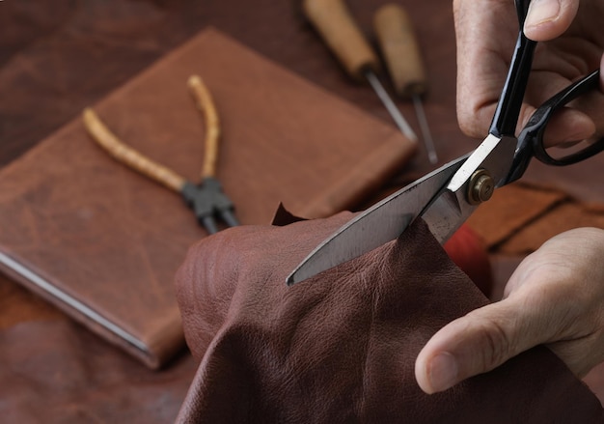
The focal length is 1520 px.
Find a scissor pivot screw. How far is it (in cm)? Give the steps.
Position in the image: (480, 186)
Edge pixels: (476, 204), (485, 169)
Span in the image = sqrt((485 - 476)^2 + (204 - 169)^2) = 36 px
Actual span: about 1.7 cm
Distance from the camera = focal length * actual span / span in the image = 1520 * 1.7 / 36 = 71.8 cm
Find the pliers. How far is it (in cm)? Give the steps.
Position in the image: (190, 191)
Edge pixels: (86, 108), (238, 222)
Span in the image = sqrt((238 - 86)^2 + (222 - 108)^2) = 190 px
Actual span: about 12.5 cm
Distance from the camera = focal length * actual span / span in the image = 1520 * 12.5 / 190 = 100.0 cm
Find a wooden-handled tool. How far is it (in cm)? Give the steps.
Position in the image: (404, 63)
Edge pixels: (385, 5), (435, 161)
Span in the image = sqrt((435 - 385)^2 + (161 - 5)^2) = 164 px
Actual span: about 11.9 cm
Distance from the camera = focal length * actual span / span in the image = 1520 * 11.9 / 164 = 110.3 cm
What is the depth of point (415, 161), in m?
1.05
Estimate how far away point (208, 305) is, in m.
0.74
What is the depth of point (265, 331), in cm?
69.5
